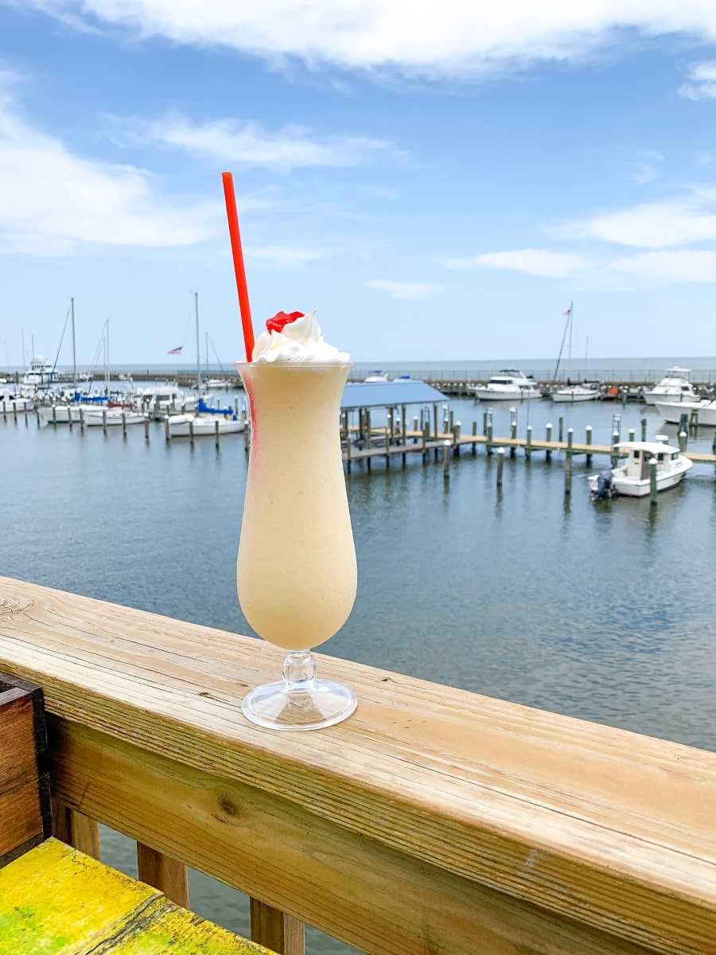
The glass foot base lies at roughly 53.7 cm from the camera.
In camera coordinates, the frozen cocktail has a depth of 55.2 cm.
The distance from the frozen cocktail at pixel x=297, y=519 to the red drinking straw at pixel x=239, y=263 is 16.4 cm.
